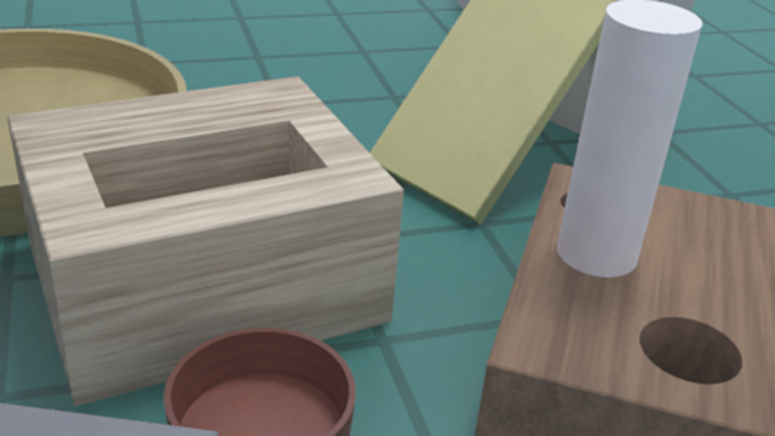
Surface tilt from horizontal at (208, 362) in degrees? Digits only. 87
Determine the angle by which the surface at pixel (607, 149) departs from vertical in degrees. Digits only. 0
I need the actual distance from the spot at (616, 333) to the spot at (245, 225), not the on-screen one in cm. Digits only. 10
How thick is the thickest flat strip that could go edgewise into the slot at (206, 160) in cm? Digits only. 3
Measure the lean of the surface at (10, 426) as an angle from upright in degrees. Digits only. 90
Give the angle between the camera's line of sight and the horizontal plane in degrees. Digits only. 33
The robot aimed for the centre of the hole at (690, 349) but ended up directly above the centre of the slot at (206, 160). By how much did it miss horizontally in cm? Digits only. 13
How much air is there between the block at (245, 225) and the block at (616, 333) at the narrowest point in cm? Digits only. 3
